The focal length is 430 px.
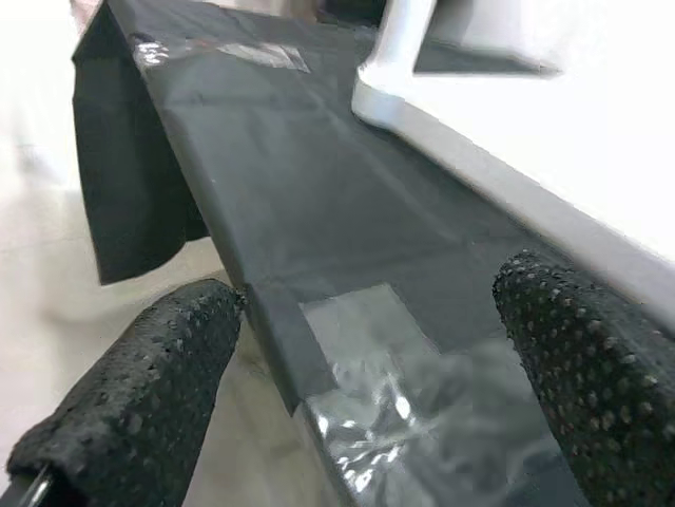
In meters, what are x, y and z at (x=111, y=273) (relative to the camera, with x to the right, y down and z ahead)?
(-0.428, 0.035, 0.802)

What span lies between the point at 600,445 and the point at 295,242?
18.9 centimetres

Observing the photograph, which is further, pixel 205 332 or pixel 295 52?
pixel 295 52

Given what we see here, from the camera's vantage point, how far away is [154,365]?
6.6 cm

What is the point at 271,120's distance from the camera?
34.3 centimetres

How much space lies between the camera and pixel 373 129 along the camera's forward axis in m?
0.391

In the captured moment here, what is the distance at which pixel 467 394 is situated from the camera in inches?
6.88

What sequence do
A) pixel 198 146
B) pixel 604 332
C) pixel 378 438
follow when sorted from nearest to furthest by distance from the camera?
pixel 604 332 < pixel 378 438 < pixel 198 146

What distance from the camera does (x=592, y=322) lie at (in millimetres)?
70

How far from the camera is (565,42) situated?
85.5 centimetres

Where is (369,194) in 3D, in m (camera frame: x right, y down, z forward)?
(0.020, -0.041, 0.298)

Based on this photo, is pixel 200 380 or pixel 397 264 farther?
pixel 397 264

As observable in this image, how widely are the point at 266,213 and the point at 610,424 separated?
0.698 ft

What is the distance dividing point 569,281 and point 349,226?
0.610ft

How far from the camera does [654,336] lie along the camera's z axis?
0.213 ft

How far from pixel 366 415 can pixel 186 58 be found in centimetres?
36.3

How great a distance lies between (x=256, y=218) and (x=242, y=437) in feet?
2.271

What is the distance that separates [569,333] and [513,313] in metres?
0.017

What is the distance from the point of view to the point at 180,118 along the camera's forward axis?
31.8cm

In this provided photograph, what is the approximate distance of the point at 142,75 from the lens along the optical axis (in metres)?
0.380

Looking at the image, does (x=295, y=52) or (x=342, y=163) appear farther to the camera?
(x=295, y=52)

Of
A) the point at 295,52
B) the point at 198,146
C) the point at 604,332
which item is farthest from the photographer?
the point at 295,52

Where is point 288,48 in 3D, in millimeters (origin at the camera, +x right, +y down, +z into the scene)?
(-60, -240, 500)
